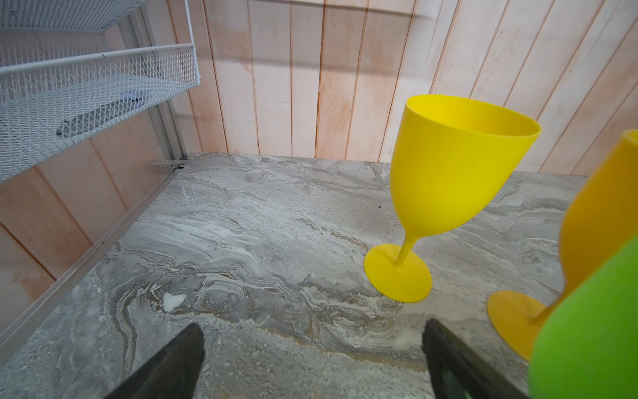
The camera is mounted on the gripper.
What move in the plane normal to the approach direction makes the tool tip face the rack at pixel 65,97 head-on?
left by 19.3 centimetres; up by 8.1 centimetres
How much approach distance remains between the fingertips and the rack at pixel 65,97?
~13.5 centimetres
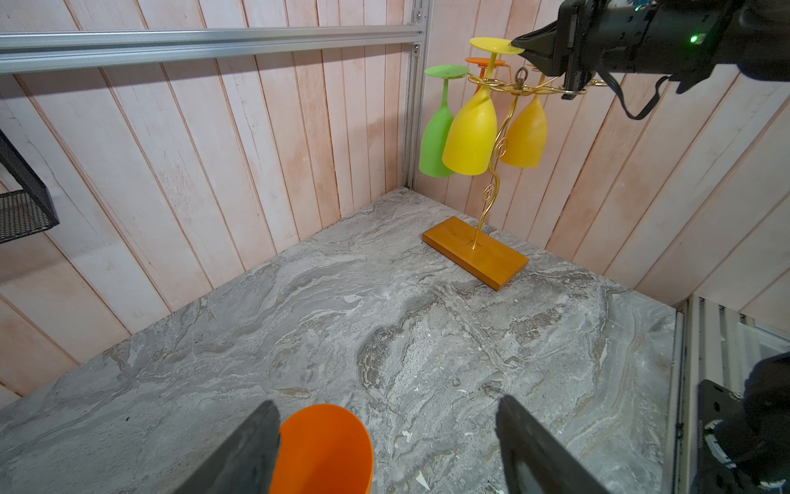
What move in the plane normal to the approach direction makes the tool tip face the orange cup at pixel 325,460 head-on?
left by 5.5 centimetres; down by 18.4 centimetres
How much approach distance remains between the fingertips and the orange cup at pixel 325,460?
~8.8 centimetres
